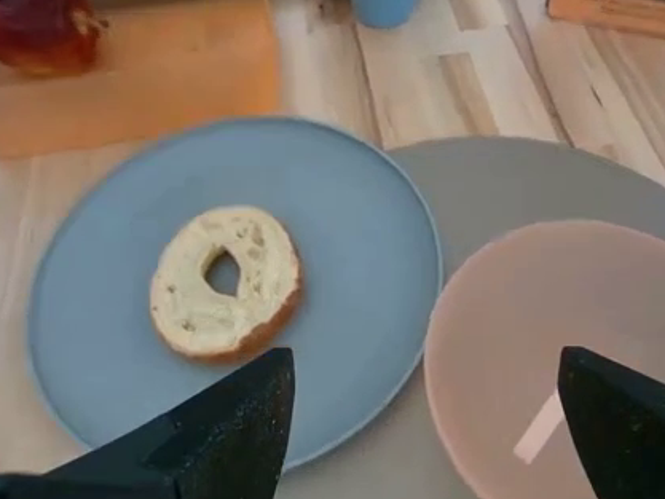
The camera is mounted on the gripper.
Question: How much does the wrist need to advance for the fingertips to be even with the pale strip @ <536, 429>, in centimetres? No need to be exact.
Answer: 15 centimetres

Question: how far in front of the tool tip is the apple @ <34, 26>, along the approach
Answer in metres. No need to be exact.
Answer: 0.33 metres

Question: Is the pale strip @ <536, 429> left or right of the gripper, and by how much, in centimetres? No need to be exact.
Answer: Right 8 centimetres

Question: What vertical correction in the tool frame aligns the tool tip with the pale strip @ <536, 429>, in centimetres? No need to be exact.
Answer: Down 13 centimetres

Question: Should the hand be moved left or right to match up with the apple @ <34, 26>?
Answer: Left

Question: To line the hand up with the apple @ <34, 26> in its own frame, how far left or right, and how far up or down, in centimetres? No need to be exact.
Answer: Left 28 centimetres and up 10 centimetres

